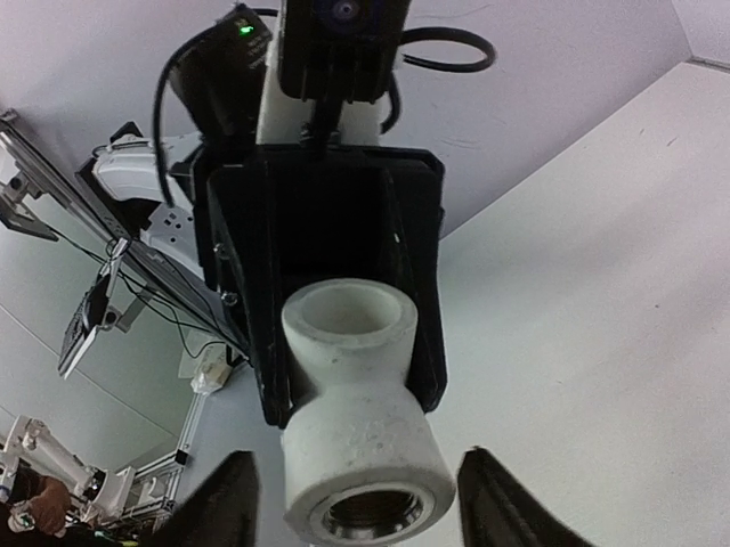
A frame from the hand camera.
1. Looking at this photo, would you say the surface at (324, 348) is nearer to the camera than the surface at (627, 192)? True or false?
true
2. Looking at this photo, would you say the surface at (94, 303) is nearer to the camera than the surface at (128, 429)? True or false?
true
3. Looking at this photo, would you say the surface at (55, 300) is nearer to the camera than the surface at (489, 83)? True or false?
false
